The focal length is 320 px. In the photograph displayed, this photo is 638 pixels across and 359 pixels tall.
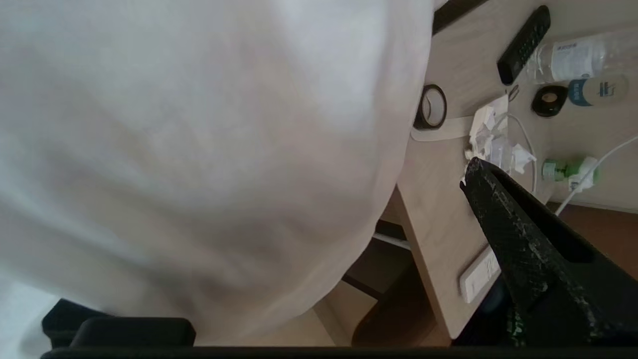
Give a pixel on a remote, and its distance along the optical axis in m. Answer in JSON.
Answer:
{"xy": [524, 45], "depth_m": 0.509}

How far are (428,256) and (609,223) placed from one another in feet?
1.690

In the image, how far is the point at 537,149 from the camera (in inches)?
25.27

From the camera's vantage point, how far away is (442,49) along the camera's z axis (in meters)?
0.404

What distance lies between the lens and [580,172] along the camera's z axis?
60.4 centimetres

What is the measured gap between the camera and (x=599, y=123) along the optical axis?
605 millimetres

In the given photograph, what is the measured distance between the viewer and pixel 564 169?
0.644 metres

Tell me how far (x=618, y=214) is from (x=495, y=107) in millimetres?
440

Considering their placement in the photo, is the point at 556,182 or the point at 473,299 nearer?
the point at 473,299

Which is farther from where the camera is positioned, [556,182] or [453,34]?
[556,182]

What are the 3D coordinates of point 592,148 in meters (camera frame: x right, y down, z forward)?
(0.548, -0.063, 0.636)

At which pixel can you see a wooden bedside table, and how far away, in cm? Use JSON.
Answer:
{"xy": [449, 209], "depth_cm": 46.4}

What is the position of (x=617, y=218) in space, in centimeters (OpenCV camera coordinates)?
(62.3, 8.1, 66.3)

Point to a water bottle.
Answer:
(577, 60)

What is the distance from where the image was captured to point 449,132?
43.3 centimetres

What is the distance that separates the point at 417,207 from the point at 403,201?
32 mm

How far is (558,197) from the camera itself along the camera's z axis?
741 mm

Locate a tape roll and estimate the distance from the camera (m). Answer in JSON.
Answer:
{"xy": [432, 106], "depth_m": 0.386}

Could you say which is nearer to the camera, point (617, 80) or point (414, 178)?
point (414, 178)

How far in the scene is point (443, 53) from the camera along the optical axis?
407mm

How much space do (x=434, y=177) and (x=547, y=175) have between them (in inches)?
15.71
